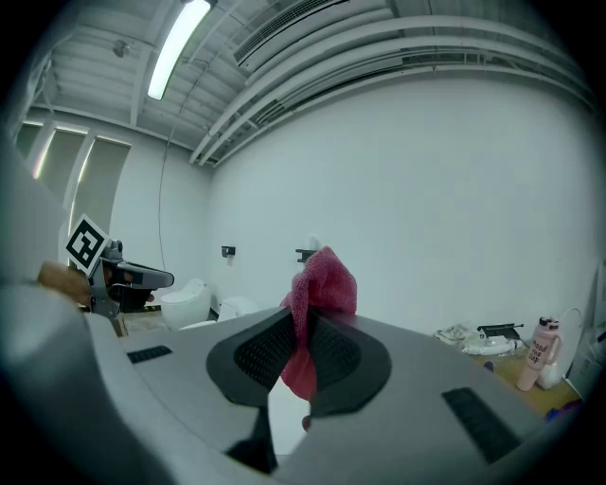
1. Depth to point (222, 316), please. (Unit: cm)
107.0 centimeters
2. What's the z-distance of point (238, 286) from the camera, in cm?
150.1 centimeters
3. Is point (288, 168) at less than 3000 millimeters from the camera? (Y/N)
Y
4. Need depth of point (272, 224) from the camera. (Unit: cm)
124.7 centimeters
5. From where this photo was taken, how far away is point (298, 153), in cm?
113.7 centimeters
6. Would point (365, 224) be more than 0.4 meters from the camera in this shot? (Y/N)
Y
